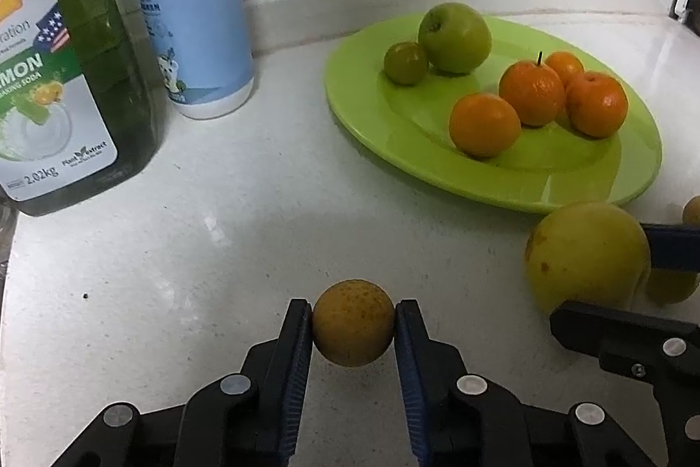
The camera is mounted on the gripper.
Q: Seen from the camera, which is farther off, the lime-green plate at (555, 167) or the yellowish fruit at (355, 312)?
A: lime-green plate
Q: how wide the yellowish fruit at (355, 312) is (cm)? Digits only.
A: 2.3
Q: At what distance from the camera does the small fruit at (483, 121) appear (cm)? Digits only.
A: 18.0
